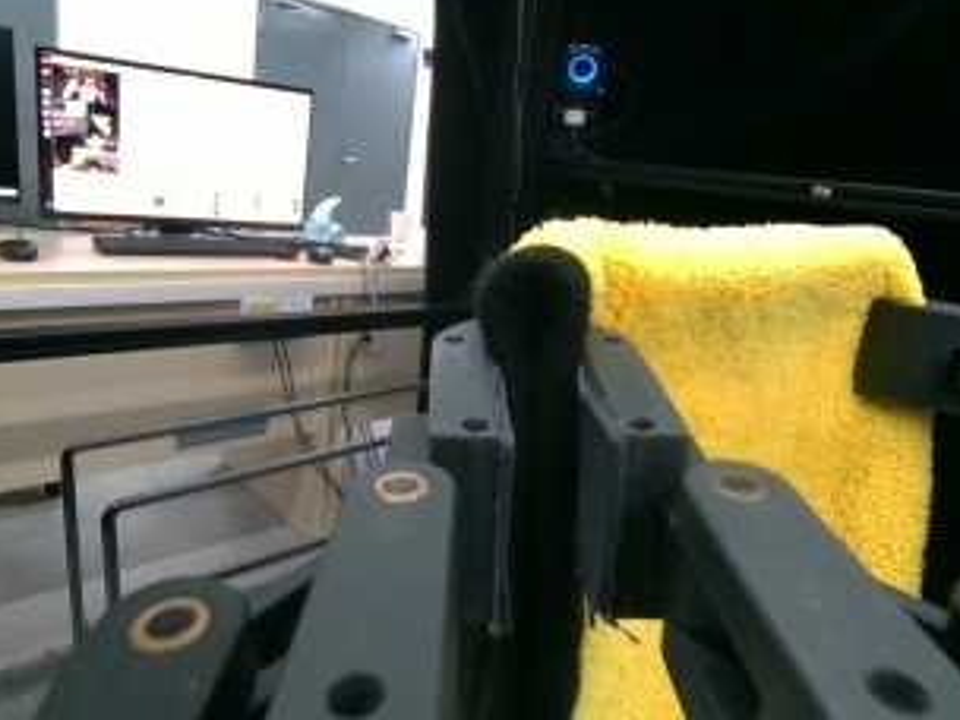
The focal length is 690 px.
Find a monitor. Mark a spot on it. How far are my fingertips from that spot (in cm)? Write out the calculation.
Where the fingertips would meet: pixel (514, 386), depth ≈ 11.4 cm
Monitor: pixel (172, 143), depth ≈ 161.0 cm
Ahead = object depth − fingertip depth = 161.0 − 11.4 = 149.6 cm
Right of the fingertips ≈ -67.9 cm
Down from the fingertips ≈ -47.4 cm
Distance = √(ahead² + right² + down²) = √(149.6² + (-67.9)² + (-47.4)²) = 171.0 cm
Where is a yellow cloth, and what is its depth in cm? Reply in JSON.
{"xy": [737, 301], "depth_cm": 15.8}
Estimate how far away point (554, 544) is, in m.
0.092
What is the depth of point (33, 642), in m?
1.341
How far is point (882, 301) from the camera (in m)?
0.165
